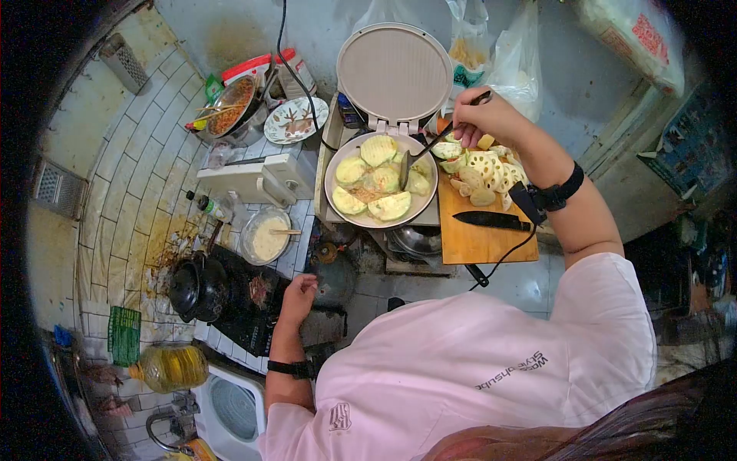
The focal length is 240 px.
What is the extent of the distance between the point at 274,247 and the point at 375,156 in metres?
0.474

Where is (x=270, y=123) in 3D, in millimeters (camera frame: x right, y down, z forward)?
(-339, -343, 568)

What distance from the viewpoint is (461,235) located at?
54.2 cm

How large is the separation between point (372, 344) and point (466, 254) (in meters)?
0.309

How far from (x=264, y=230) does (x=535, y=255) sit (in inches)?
33.40

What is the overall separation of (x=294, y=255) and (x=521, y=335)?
71.9 cm

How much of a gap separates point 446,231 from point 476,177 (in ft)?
0.502

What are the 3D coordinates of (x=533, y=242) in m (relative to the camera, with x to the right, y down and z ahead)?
(0.376, 0.005, 0.523)

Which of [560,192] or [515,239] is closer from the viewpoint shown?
[560,192]

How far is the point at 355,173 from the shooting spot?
55.6cm

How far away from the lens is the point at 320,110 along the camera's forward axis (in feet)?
1.944

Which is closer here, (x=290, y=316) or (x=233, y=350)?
(x=290, y=316)

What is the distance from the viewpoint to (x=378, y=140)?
57.8 cm

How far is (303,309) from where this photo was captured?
46.2 centimetres

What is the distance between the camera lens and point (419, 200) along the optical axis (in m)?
0.547

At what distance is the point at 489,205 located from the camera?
0.549 m

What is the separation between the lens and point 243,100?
0.541 meters

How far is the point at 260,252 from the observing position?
760 mm

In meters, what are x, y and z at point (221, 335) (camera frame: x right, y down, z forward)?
(-0.658, 0.379, 0.714)

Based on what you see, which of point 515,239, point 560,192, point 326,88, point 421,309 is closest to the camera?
point 560,192

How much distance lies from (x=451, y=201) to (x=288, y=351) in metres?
0.503

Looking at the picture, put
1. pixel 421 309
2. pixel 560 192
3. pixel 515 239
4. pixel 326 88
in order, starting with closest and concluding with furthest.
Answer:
pixel 560 192 → pixel 421 309 → pixel 515 239 → pixel 326 88

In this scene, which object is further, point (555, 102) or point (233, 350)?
point (233, 350)
